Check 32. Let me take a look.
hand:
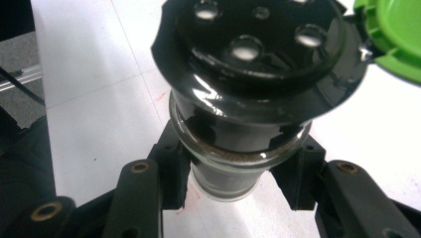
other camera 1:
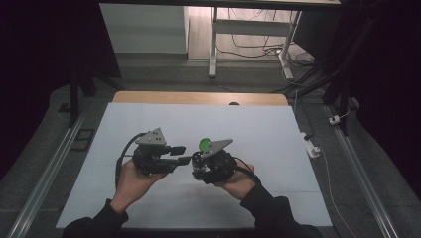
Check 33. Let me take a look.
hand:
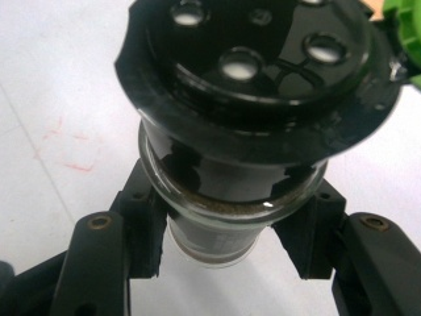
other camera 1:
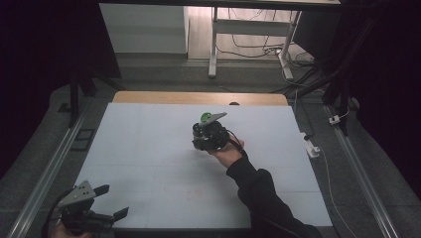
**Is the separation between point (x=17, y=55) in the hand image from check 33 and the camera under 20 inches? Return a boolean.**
True

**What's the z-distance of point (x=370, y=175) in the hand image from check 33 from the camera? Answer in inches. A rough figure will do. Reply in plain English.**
Point (x=370, y=175) in the hand image from check 33 sits about 7 inches away.

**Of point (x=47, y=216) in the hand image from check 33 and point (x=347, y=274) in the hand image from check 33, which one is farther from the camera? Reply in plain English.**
That's point (x=47, y=216) in the hand image from check 33.

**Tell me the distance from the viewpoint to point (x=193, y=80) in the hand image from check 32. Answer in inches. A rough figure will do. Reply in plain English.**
About 2 inches.

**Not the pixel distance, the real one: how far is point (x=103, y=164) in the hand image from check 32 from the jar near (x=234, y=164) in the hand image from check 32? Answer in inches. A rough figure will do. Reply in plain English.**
Estimated: 7 inches.

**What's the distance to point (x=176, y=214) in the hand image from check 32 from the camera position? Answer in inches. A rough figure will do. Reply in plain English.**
7 inches.

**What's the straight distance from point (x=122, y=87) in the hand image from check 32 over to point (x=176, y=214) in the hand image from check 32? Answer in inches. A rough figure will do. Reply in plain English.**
That's roughly 6 inches.

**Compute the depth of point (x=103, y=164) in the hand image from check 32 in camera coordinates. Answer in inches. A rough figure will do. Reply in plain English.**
Maybe 8 inches.

